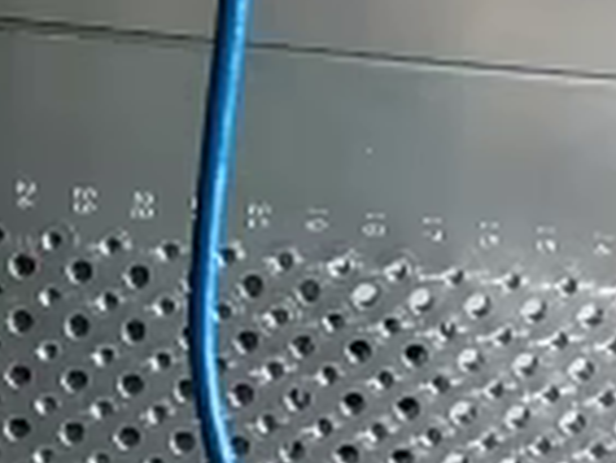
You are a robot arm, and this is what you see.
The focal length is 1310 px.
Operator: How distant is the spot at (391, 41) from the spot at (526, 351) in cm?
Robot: 12.0
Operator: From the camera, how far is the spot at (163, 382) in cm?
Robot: 47.0
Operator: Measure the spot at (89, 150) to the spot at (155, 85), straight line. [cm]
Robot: 3.2
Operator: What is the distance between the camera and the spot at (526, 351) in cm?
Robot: 47.5
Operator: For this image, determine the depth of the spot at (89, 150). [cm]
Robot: 45.5
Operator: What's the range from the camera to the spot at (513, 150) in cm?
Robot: 46.1
